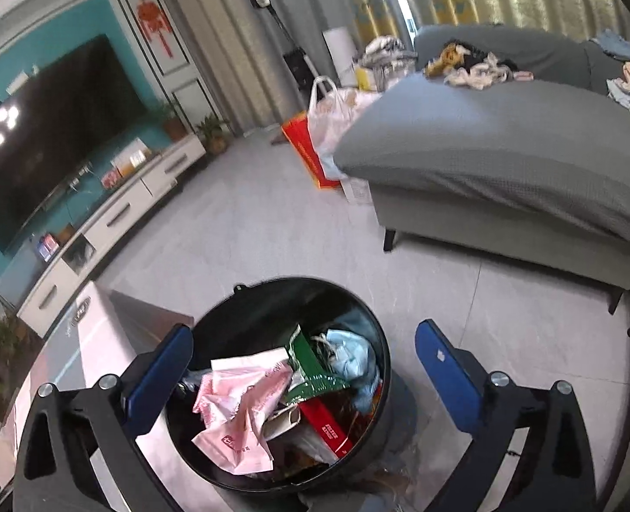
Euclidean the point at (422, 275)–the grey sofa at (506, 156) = 43.2cm
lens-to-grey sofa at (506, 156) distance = 34.9cm
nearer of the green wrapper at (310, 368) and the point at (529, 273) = the green wrapper at (310, 368)
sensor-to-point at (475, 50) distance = 63.8cm
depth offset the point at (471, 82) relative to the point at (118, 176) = -110.5cm
